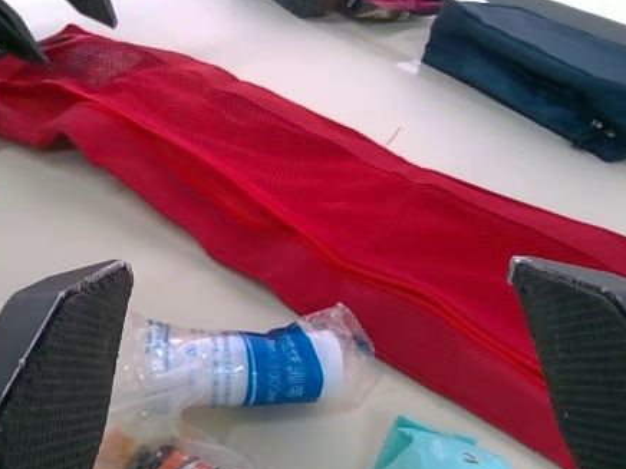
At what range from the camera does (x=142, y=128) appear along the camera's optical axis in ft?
1.127

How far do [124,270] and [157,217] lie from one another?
225 mm

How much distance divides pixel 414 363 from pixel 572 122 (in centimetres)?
33.9

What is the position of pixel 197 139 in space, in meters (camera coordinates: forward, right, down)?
(0.363, -0.076, -0.062)

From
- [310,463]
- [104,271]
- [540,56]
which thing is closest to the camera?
[104,271]

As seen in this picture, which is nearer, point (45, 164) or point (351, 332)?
point (351, 332)

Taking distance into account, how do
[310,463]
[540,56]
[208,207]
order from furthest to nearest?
[540,56] > [208,207] > [310,463]

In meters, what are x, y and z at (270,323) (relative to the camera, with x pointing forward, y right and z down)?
(0.272, -0.021, 0.043)

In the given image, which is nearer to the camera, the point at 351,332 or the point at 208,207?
the point at 351,332

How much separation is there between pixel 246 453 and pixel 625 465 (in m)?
0.162

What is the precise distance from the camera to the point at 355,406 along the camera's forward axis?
0.797 ft

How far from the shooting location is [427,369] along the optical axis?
10.28 inches

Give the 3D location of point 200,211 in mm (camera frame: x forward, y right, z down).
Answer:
(318, -65, -13)

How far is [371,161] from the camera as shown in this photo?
0.393 m

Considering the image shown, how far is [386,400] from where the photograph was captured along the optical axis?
0.249m

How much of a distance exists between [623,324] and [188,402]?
0.554ft

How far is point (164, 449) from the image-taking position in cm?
19.7

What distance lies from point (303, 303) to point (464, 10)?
1.307ft

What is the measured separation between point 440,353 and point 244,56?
35.0cm

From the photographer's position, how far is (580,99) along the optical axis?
49.8cm

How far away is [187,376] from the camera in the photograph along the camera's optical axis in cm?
21.2

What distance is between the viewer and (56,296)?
0.237ft

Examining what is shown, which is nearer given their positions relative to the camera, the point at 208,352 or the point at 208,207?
the point at 208,352
